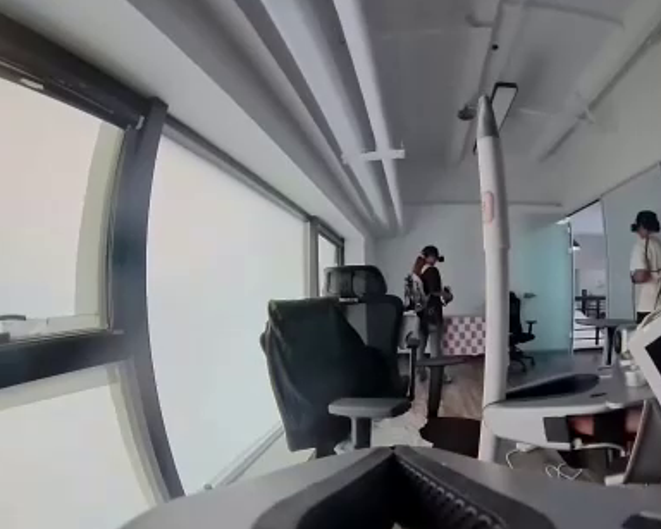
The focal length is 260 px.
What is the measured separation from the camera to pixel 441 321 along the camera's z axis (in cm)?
248.1

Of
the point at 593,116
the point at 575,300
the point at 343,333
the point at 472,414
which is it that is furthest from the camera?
the point at 575,300

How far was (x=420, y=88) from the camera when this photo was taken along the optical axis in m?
2.478

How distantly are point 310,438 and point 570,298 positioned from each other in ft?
13.554

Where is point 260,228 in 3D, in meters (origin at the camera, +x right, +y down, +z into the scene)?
(-0.477, -0.251, 1.820)

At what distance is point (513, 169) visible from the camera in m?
3.428

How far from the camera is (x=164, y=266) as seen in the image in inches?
42.06

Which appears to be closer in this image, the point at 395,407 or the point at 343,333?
the point at 395,407

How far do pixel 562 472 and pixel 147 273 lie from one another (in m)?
2.162

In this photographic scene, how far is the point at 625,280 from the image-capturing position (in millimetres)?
1770

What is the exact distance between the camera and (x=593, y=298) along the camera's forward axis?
266.7 cm

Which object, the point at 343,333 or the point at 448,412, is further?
the point at 448,412

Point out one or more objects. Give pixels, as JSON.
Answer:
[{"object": "handle", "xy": [489, 285]}]

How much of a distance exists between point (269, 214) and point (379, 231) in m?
2.183

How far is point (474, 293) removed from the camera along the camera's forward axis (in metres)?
3.354

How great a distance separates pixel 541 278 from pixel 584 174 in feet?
5.332

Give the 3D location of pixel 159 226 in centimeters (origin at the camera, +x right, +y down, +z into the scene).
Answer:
(-72.4, -17.7, 106.0)

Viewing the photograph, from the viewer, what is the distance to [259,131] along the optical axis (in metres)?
1.207
